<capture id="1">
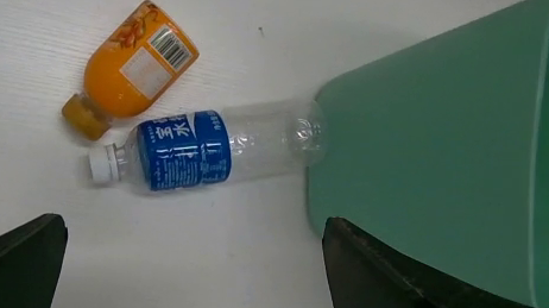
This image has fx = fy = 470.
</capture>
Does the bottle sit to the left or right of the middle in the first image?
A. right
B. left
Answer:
B. left
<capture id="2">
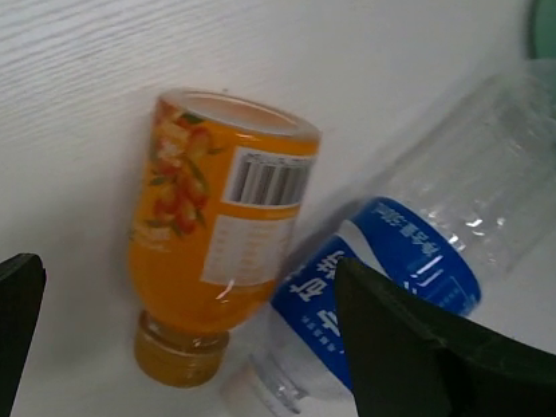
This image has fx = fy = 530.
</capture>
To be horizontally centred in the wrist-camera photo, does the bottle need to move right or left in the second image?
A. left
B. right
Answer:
A. left
